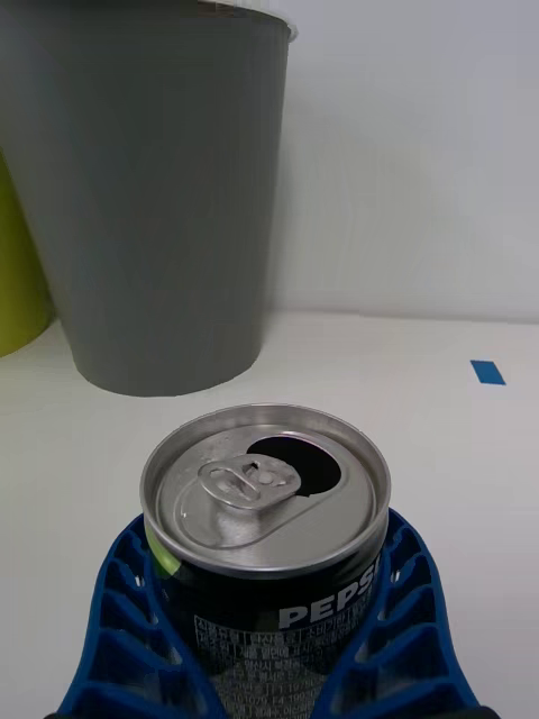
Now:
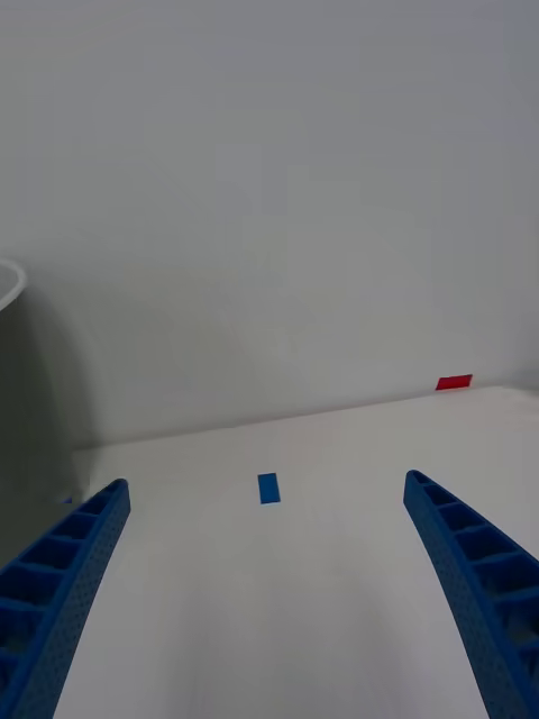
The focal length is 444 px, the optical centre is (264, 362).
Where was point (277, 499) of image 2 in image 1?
[501, 382]
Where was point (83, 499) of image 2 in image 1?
[262, 345]
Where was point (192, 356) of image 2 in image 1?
[411, 218]
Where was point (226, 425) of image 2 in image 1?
[420, 318]
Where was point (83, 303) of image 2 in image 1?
[315, 126]
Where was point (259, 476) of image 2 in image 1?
[473, 362]
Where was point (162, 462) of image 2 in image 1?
[349, 333]
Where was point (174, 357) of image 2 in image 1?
[391, 216]
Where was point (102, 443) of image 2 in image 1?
[280, 308]
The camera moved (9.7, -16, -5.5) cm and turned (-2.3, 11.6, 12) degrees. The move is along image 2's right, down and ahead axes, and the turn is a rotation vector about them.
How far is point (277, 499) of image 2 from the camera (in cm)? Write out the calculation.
Match in image 1: (501, 382)
Lens distortion: small
With the camera's turn undone = (501, 382) rotated by (2.3, -11.6, -12) degrees = (393, 326)
Parallax in y = 326 - 499 = -173 px
Pixels from centre = 326 - 362 = -36 px
Depth = (focal length * move down - pixels from centre * move ahead) / parallax = (444 * (-16) - (-36) * (-5.5)) / (-173) = (-7104 - 198) / (-173) = -7302 / (-173) = 42.2 cm
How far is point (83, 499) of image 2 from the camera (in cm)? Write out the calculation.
Match in image 1: (262, 345)
Lens distortion: small
With the camera's turn undone = (262, 345) rotated by (2.3, -11.6, -12) degrees = (166, 337)
Parallax in y = 337 - 499 = -162 px
Pixels from centre = 337 - 362 = -25 px
Depth = (focal length * move down - pixels from centre * move ahead) / parallax = (444 * (-16) - (-25) * (-5.5)) / (-162) = (-7104 - 137.5) / (-162) = -7241.5 / (-162) = 44.7 cm
